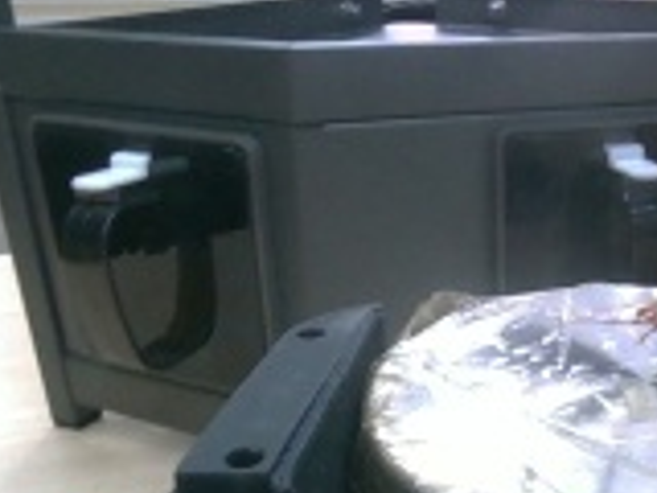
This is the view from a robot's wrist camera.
Q: I need to know if the spot at (408, 104) is closer than 20 centimeters to the camera.
a. Yes
b. No
A: b
Q: Tell me which of the spot at (10, 133) and the spot at (314, 158) is more distant from the lens.
a. the spot at (314, 158)
b. the spot at (10, 133)
A: b
Q: does the spot at (47, 301) sit closer to the lens than the spot at (121, 51) does
a. No
b. Yes
A: a
Q: Is the spot at (355, 458) located more distant from the camera compared to the spot at (96, 149)?
a. No
b. Yes
A: a
Q: Quick check: how far is the spot at (355, 458) from the spot at (408, 104)?
a. 17.9 centimeters
b. 37.3 centimeters
A: a
